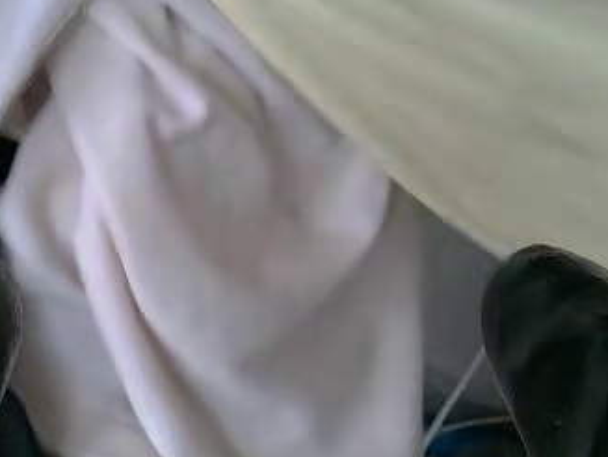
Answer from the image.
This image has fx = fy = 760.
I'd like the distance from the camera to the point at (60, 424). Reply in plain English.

From the lens, the point at (60, 424) is about 20.1 cm away.

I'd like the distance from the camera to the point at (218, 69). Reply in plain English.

From the lens, the point at (218, 69) is about 21.2 cm away.

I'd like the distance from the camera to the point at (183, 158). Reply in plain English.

From the lens, the point at (183, 158) is about 20.1 cm away.

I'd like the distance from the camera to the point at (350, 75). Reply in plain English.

From the lens, the point at (350, 75) is about 21.7 cm away.

